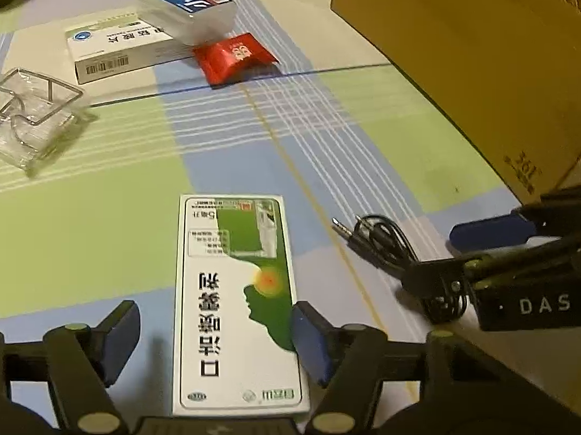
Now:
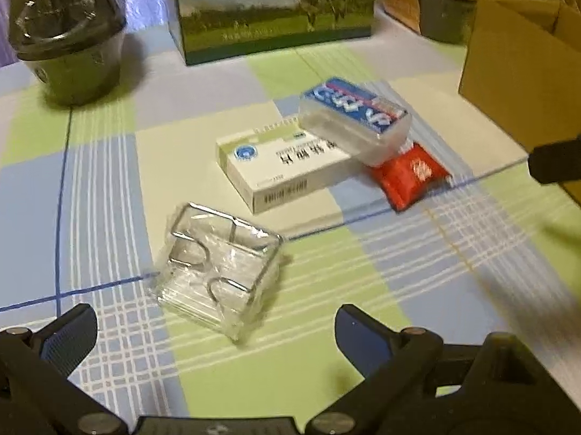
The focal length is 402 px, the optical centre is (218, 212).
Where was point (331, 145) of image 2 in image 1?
[158, 30]
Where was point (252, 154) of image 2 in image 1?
[87, 36]
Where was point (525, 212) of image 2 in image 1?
[364, 103]
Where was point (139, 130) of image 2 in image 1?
[19, 29]
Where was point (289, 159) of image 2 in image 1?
[115, 39]
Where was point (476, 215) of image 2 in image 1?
[300, 98]
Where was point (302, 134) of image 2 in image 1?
[137, 23]
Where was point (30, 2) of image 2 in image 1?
out of view
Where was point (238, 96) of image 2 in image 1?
[109, 3]
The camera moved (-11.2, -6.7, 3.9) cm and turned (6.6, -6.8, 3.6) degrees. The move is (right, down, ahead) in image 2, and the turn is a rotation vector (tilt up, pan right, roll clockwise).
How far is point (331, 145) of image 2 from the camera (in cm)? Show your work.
Match in image 1: (158, 30)
Lens distortion: too large to triangulate
Estimated depth ≈ 31.2 cm
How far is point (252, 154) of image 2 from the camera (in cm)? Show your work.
Match in image 1: (87, 36)
Lens distortion: too large to triangulate
Estimated depth ≈ 31.2 cm
